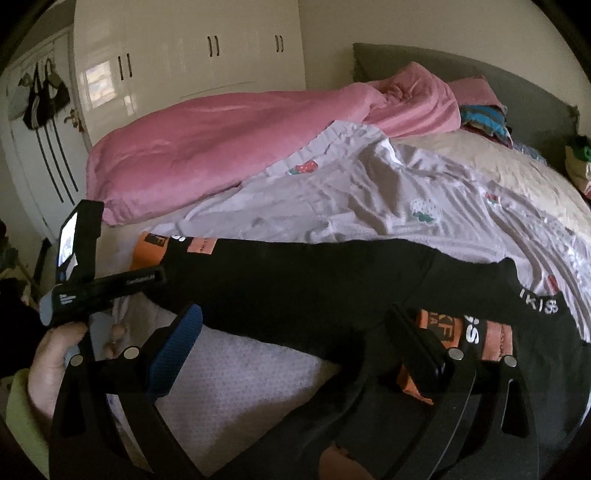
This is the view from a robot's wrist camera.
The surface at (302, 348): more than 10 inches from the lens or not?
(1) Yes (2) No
2

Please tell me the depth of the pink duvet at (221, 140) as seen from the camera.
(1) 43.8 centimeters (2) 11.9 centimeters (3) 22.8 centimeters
1

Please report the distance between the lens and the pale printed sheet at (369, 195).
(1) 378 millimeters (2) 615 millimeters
1

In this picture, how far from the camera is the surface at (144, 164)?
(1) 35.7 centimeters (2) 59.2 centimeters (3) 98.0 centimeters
1

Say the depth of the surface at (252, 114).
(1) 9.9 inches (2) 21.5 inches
2

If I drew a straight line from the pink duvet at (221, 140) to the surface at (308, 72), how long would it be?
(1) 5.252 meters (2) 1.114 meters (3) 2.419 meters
3

